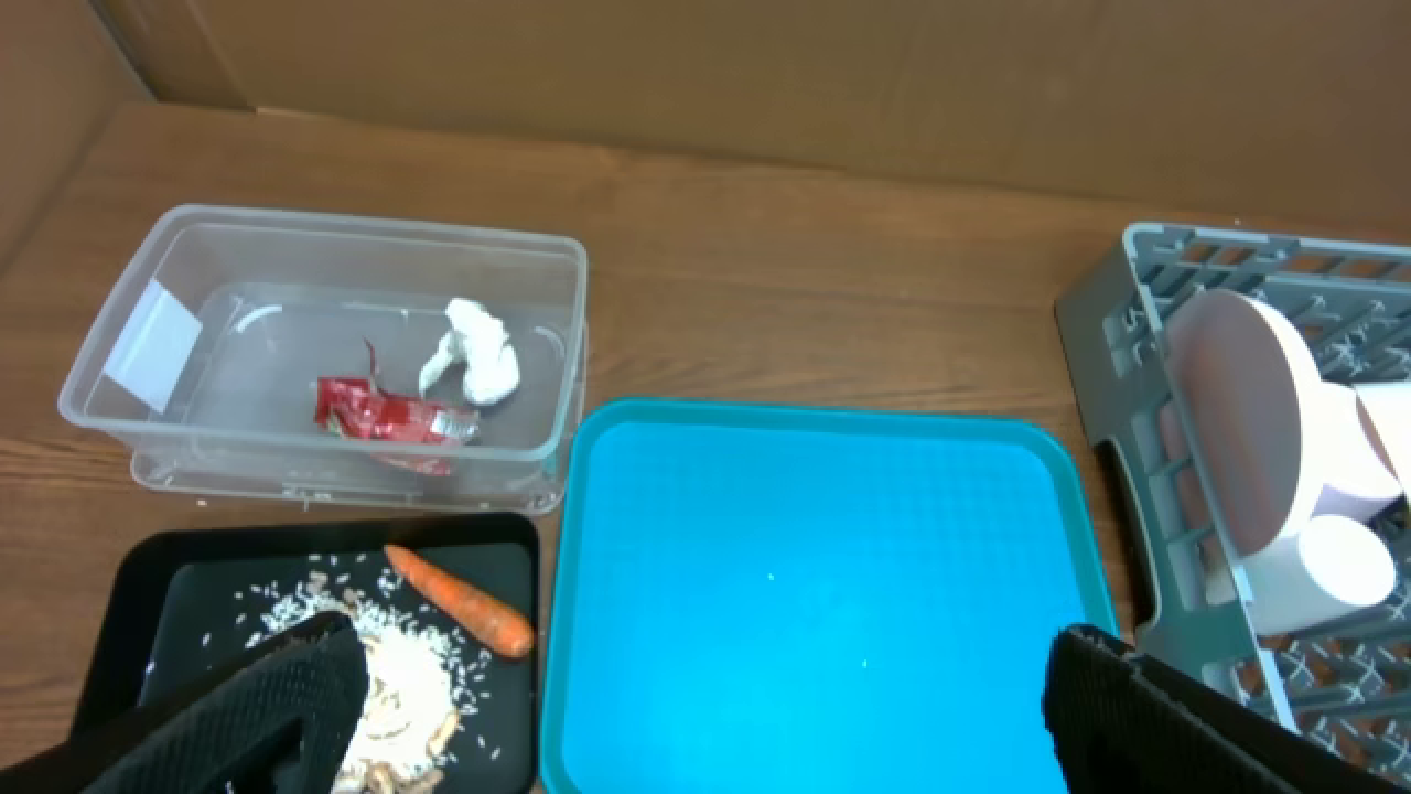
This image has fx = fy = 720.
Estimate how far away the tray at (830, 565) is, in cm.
53.2
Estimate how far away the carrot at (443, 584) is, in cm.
52.3
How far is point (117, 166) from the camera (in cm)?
66.4
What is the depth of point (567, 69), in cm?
67.3
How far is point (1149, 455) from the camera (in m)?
0.550
